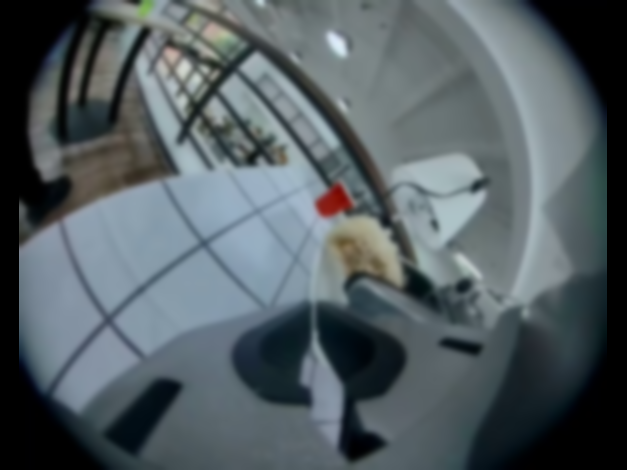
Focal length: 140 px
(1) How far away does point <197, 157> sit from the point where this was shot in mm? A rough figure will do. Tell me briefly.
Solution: 680 millimeters from the camera.
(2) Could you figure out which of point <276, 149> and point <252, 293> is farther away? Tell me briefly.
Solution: Point <276, 149>, it's more distant.
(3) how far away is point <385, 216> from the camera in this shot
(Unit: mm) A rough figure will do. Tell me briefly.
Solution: Approximately 316 millimeters.
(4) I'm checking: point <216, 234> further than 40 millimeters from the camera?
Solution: yes
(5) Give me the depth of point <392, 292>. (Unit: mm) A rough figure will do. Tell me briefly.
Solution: Maybe 76 millimeters.
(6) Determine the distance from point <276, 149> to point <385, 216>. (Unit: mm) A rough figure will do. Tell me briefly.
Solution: It's about 5230 millimeters.
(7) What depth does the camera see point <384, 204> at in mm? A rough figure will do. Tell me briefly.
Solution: Depth: 667 millimeters.
